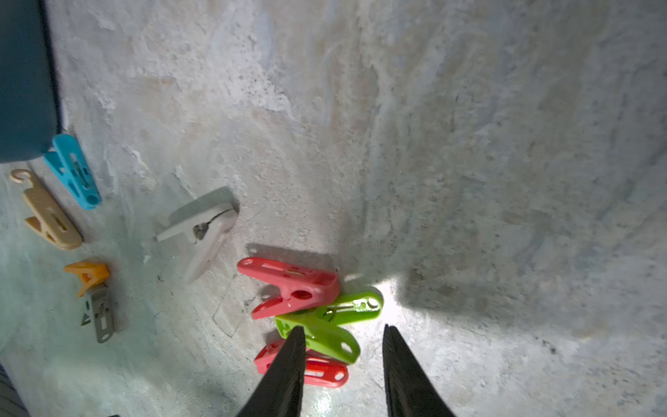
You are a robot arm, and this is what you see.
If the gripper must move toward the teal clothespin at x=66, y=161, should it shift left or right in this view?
left
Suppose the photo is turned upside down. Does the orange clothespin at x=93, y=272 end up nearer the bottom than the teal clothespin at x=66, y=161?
no
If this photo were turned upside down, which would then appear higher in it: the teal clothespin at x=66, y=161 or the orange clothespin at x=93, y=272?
the orange clothespin
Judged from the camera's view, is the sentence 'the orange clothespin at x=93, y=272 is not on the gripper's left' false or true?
false
